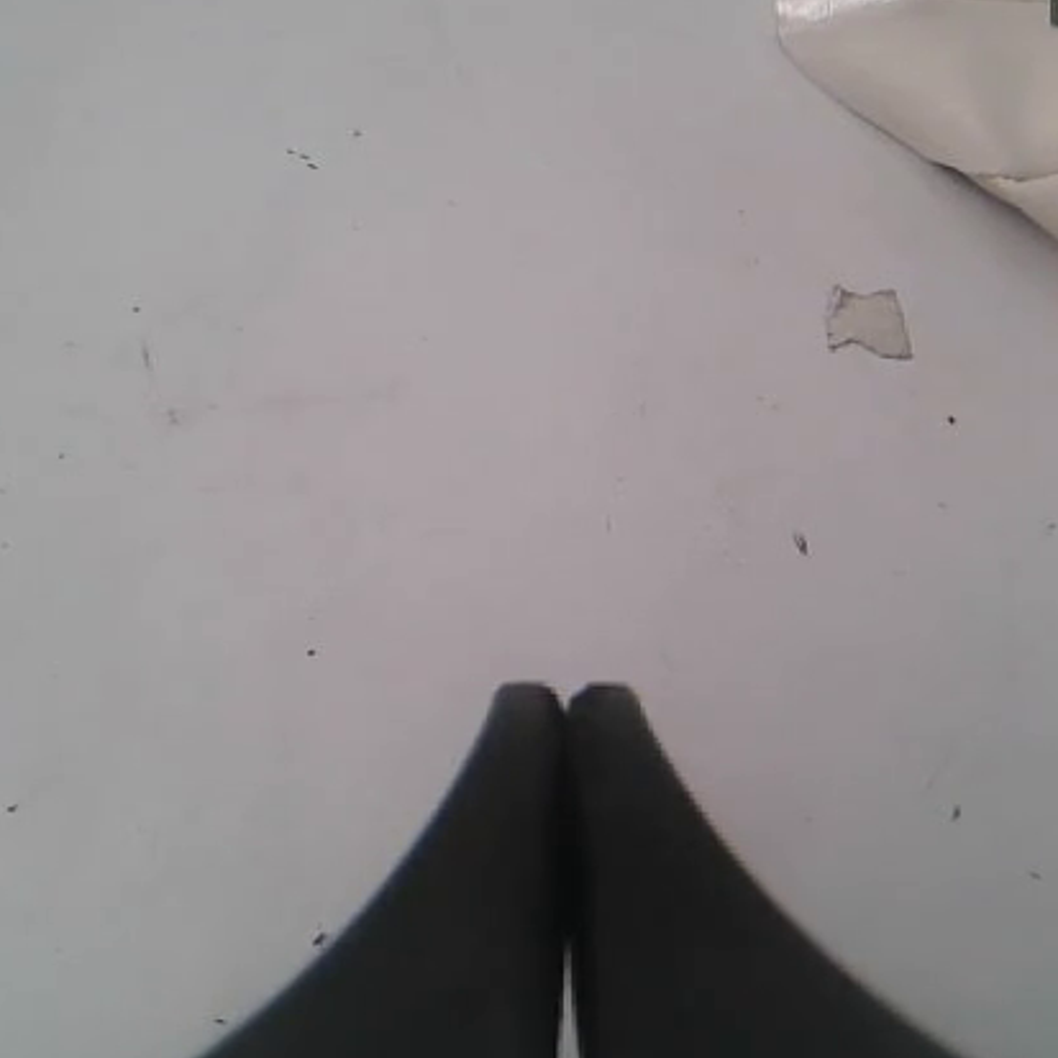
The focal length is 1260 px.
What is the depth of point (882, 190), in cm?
33.4
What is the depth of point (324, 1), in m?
0.335
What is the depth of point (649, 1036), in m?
0.065
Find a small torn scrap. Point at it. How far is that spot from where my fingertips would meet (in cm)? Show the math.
Where the fingertips would meet: at (564, 776), depth ≈ 12.0 cm
Small torn scrap: at (862, 318), depth ≈ 30.5 cm
Ahead = object depth - fingertip depth = 30.5 - 12.0 = 18.5 cm
Right of the fingertips ≈ 7.4 cm
Down from the fingertips ≈ -6.1 cm
Straight-line distance = √(ahead² + right² + down²) = √(18.5² + 7.4² + (-6.1)²) = 20.8 cm
